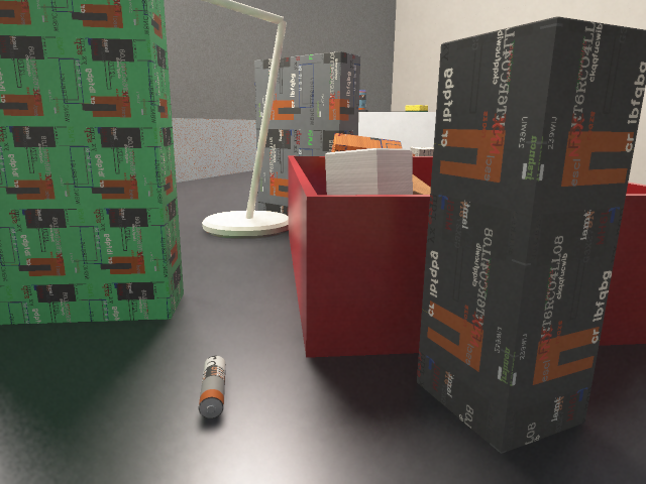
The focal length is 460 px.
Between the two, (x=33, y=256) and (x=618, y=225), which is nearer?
(x=618, y=225)

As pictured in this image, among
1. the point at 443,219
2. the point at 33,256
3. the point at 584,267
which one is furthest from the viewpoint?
the point at 33,256

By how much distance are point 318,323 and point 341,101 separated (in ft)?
1.620

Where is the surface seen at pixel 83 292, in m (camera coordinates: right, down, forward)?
(-0.202, 0.043, 0.385)

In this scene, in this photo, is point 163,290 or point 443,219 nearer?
point 443,219

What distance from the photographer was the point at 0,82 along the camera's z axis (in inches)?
13.34

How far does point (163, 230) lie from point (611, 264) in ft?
1.043

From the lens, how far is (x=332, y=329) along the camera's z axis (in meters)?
0.335

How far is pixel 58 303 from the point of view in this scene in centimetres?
38.5

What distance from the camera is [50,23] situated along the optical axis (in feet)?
1.093

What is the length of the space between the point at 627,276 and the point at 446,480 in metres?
0.232

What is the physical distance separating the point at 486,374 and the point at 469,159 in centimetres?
11.5

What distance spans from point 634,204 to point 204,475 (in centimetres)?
33.9

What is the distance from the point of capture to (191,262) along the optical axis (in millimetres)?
563

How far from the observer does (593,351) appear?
0.253m

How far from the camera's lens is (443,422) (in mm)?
266

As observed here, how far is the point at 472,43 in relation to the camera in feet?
0.759

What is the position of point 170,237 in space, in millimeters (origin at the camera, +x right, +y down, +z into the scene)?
(-134, -4, 400)

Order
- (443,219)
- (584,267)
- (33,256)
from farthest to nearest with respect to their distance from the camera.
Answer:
(33,256) → (443,219) → (584,267)

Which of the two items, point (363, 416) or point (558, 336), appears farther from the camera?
point (363, 416)

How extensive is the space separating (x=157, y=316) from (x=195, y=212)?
50.7cm

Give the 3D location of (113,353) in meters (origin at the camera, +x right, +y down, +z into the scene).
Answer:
(-0.156, 0.083, 0.340)

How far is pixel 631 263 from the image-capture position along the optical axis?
0.347 meters
